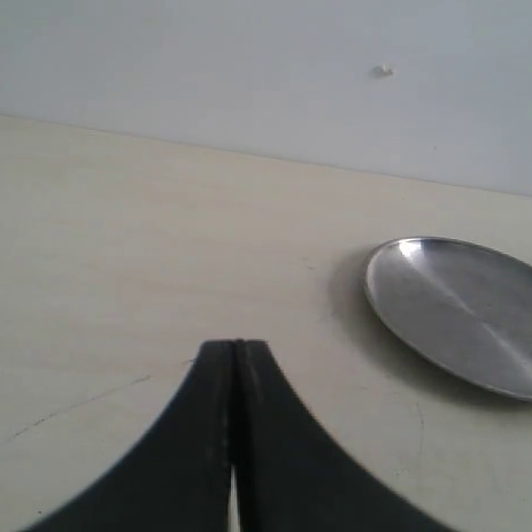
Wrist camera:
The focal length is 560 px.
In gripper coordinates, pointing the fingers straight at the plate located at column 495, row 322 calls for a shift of 21.9 cm to the right and 16.7 cm down.
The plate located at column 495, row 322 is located 42.1 cm from the end effector's fingertips.
